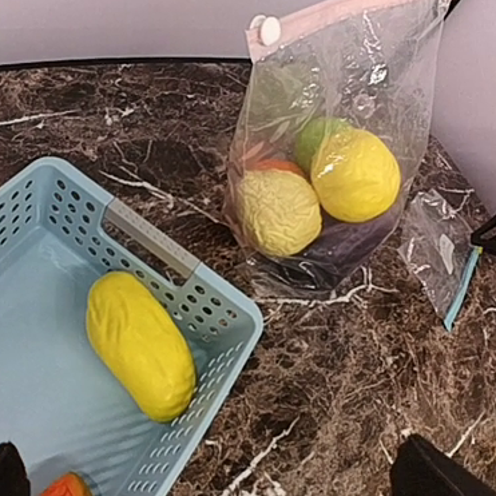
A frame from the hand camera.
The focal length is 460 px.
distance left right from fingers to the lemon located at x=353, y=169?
Right by 11.7cm
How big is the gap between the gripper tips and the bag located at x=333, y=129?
30.8cm
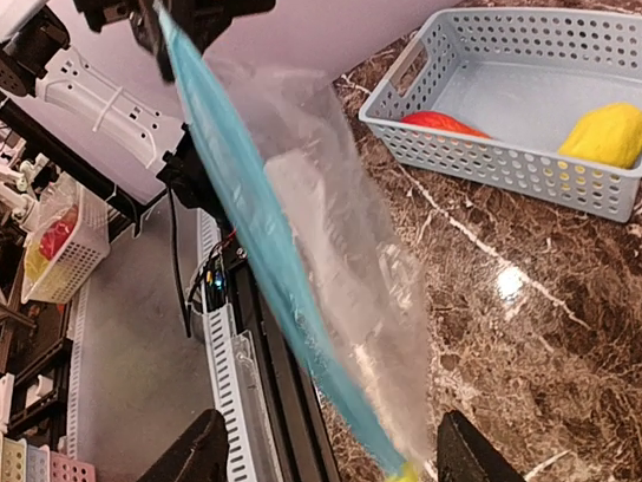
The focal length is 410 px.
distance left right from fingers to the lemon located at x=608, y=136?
Right by 23.2cm
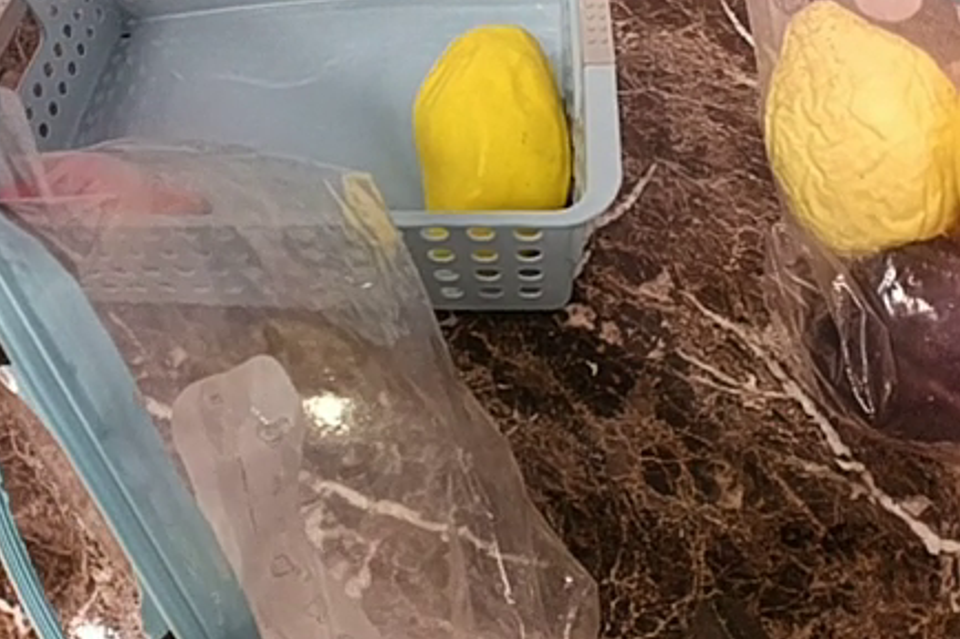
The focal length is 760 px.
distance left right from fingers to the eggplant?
Right by 13.9cm
